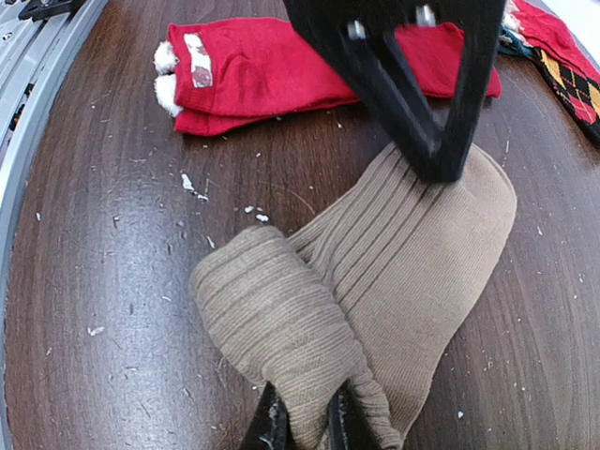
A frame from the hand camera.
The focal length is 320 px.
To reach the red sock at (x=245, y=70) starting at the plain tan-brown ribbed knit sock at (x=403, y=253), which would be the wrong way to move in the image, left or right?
Right
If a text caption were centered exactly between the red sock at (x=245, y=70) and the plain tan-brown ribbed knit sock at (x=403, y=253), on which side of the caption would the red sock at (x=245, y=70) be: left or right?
Left
